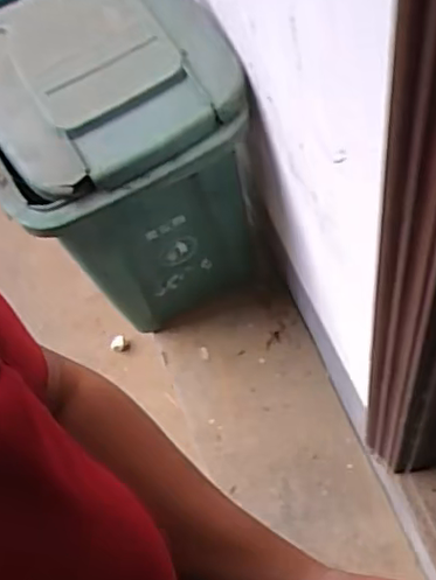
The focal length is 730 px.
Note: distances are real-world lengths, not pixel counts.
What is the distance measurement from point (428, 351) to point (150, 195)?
1.808 ft

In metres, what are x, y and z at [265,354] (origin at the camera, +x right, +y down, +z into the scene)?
(0.102, 0.136, 1.521)

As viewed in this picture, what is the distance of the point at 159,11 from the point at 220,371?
0.692 metres

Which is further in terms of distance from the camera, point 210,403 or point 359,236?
point 210,403

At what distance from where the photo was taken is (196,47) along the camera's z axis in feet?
3.931

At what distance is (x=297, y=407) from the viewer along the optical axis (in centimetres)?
146.1

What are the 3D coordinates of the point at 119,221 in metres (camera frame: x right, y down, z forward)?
(-0.149, -0.103, 1.190)

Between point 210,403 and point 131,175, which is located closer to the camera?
point 131,175

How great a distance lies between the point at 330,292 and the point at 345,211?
0.526ft

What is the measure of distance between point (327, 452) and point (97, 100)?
74.7cm

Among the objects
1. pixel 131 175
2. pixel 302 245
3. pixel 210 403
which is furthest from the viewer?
pixel 210 403

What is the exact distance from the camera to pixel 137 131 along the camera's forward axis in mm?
1152

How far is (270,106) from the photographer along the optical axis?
1120mm

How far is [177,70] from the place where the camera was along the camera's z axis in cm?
117.5

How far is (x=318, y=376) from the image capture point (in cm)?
147.4

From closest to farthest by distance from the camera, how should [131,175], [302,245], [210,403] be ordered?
[131,175], [302,245], [210,403]

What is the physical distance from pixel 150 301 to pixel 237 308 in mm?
192

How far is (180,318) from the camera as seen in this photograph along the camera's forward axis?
160.3 cm

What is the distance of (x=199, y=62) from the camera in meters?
1.187

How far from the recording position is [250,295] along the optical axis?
1.559 metres

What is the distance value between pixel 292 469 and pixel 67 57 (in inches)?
32.42

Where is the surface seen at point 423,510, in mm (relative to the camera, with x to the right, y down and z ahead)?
(324, 347, 1083)
